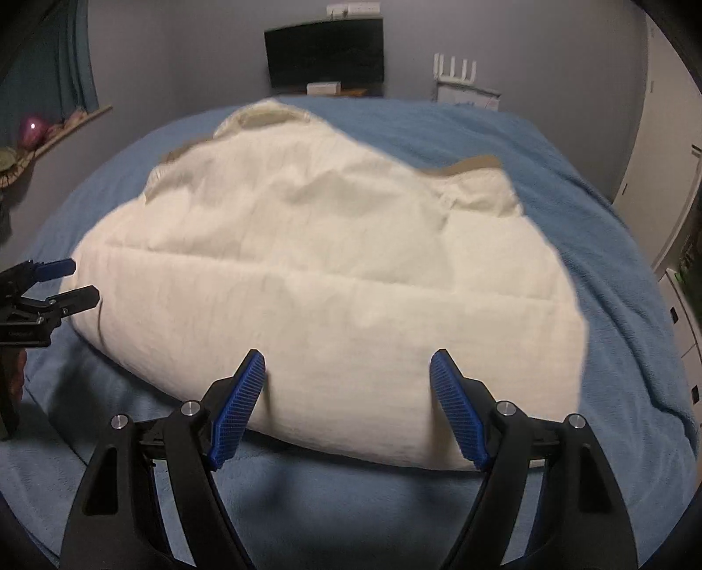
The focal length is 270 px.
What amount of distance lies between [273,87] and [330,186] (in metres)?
1.773

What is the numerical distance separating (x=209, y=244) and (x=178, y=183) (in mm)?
144

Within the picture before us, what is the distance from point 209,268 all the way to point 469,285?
0.547 ft

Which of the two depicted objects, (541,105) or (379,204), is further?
(541,105)

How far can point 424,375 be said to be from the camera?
0.380ft

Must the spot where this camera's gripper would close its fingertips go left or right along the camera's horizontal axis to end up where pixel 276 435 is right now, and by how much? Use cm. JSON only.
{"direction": "left", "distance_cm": 3.9}

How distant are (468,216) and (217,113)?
0.938 meters

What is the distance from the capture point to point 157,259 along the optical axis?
165 millimetres

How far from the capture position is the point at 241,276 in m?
0.149

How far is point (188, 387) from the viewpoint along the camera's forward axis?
13.0 cm

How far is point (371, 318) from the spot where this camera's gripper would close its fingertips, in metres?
0.024

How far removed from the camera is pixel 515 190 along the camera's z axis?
0.297m

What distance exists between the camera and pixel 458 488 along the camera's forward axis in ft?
0.361

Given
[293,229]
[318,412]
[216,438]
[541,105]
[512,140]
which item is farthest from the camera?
[541,105]

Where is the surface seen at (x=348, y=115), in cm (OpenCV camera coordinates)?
(-0.3, -44.3, 59.7)

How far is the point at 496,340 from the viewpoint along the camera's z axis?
12.1cm

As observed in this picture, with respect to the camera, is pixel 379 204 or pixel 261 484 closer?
pixel 261 484

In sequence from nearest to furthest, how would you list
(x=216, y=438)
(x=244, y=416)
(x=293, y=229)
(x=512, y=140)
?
(x=216, y=438), (x=244, y=416), (x=293, y=229), (x=512, y=140)

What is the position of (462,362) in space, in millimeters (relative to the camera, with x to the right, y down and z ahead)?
(53, 35, 118)

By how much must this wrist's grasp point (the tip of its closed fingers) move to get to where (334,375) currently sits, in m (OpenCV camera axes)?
(-0.008, 0.003, -0.009)

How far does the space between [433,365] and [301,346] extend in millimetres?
62

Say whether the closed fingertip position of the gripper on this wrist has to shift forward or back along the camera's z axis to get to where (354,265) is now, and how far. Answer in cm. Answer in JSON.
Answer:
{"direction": "forward", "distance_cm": 5.0}

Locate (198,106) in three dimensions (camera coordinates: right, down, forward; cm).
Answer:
(-119.7, -144.5, 154.0)

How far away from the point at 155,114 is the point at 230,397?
233.1cm

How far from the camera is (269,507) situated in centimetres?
10.6

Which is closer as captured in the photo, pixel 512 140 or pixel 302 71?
pixel 512 140

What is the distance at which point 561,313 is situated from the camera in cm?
12.7
